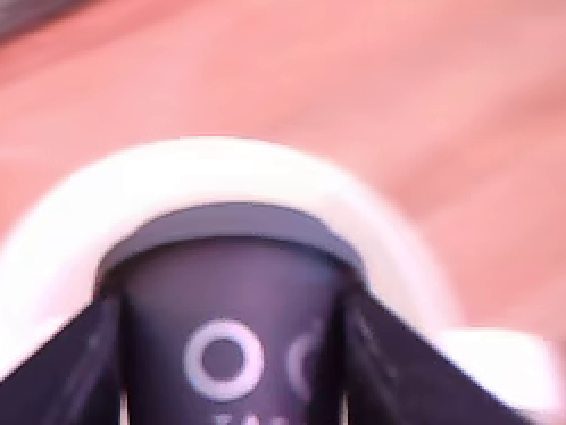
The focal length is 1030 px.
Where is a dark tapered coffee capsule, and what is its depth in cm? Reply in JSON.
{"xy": [228, 289], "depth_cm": 11.9}
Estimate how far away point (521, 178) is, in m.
0.289
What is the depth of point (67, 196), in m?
0.189
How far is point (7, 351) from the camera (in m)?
0.176
